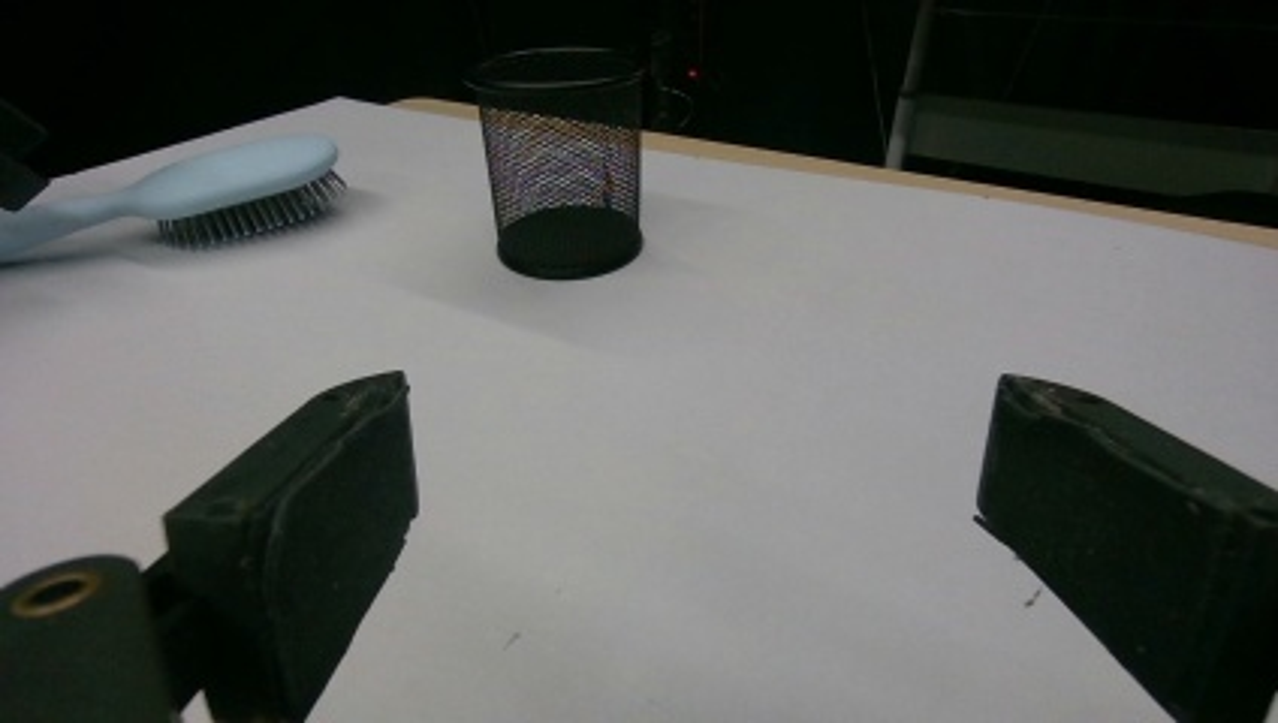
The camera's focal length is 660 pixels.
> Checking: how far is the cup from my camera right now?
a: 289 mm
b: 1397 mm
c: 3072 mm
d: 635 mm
a
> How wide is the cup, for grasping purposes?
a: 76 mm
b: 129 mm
a
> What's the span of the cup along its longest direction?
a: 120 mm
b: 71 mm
a
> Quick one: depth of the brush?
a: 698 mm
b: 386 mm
b
